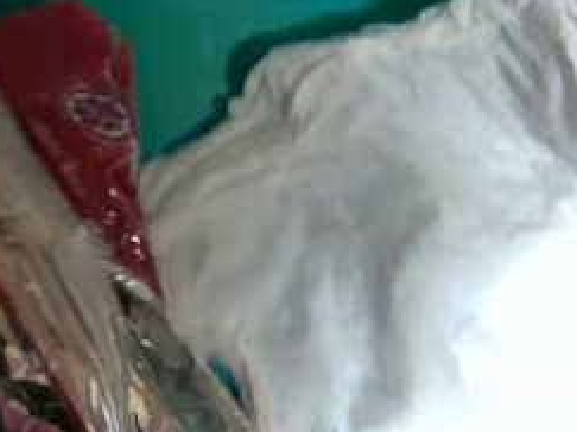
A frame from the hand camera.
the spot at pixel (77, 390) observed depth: 0.080 metres
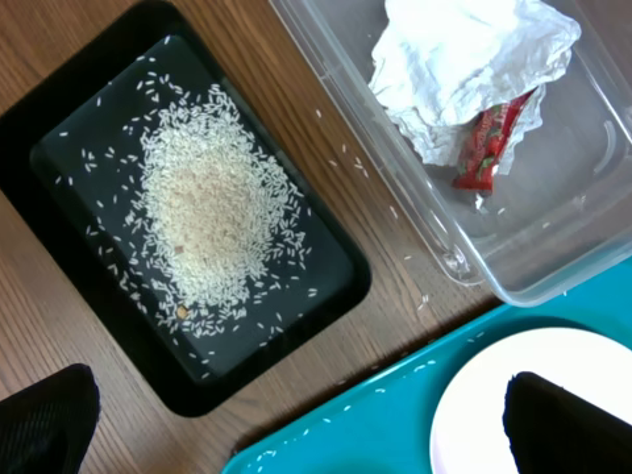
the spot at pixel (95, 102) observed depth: 0.342 metres
